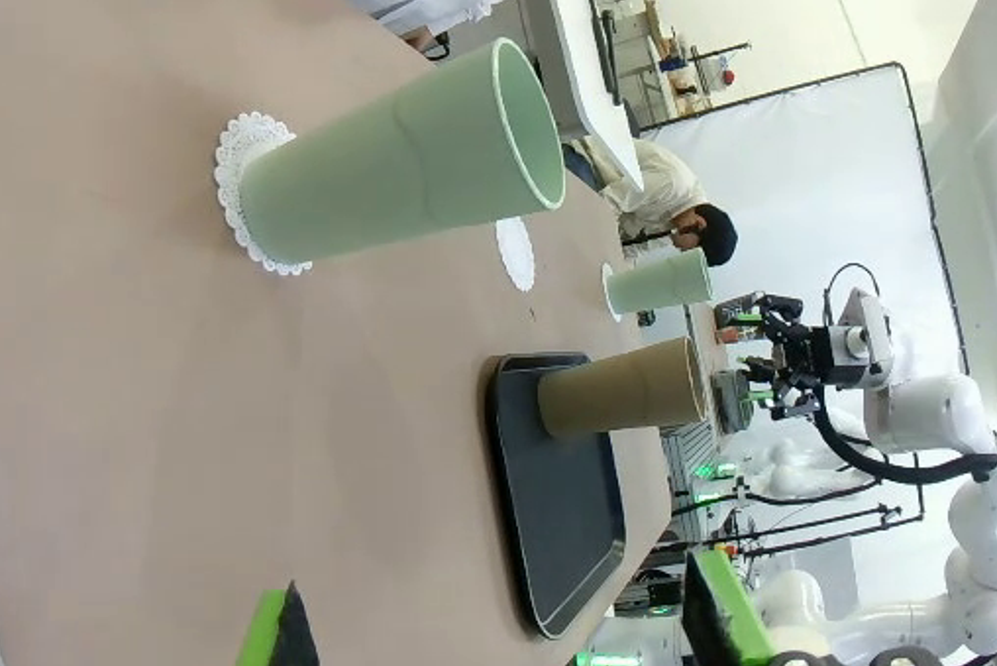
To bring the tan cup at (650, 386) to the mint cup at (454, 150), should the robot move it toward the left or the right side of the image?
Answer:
left
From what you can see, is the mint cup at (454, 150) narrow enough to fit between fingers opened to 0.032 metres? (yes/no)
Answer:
no
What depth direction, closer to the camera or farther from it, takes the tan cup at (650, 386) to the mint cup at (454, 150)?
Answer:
closer
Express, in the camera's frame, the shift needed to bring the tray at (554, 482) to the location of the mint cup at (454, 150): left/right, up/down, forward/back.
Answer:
0.071 metres left, 0.237 metres up and 0.391 metres back
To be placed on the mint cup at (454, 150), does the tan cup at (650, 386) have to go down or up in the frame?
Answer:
up
